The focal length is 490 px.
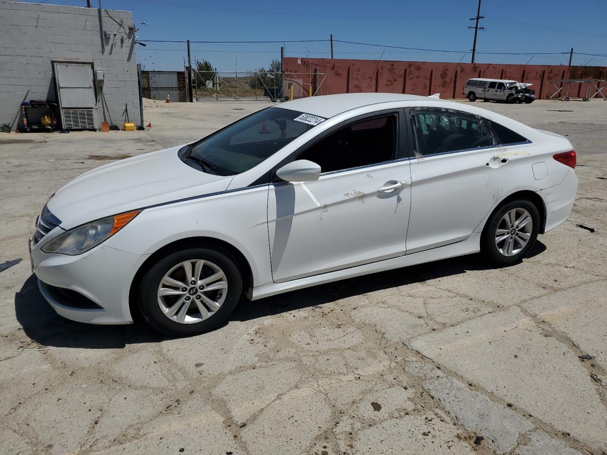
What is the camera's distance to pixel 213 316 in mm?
3438

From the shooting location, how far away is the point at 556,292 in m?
4.19

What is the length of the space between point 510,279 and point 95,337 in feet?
11.5

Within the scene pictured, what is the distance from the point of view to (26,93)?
15039mm

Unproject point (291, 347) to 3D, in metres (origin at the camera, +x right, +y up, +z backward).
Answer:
(-0.08, -0.82, -3.33)

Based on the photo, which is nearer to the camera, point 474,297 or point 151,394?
point 151,394

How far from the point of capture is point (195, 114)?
76.0 ft

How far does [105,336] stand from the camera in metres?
3.45

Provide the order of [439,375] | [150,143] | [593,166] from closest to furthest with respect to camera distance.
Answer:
[439,375]
[593,166]
[150,143]

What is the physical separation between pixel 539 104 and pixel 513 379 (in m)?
36.2

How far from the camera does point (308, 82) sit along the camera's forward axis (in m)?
36.8

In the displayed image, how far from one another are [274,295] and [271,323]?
22cm

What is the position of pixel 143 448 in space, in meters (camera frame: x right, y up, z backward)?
(-0.80, -1.10, -2.44)

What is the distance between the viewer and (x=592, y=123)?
750 inches

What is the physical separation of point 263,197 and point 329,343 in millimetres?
1110

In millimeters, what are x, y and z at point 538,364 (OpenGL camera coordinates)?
(1520, -887, -3158)

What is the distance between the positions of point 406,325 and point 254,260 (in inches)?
48.5

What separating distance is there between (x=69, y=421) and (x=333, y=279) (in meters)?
1.99

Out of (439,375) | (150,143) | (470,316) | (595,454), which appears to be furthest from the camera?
(150,143)

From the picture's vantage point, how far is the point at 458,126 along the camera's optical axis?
4.28 m

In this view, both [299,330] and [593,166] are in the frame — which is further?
[593,166]

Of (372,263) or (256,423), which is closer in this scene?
(256,423)

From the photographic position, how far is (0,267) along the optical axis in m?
4.55
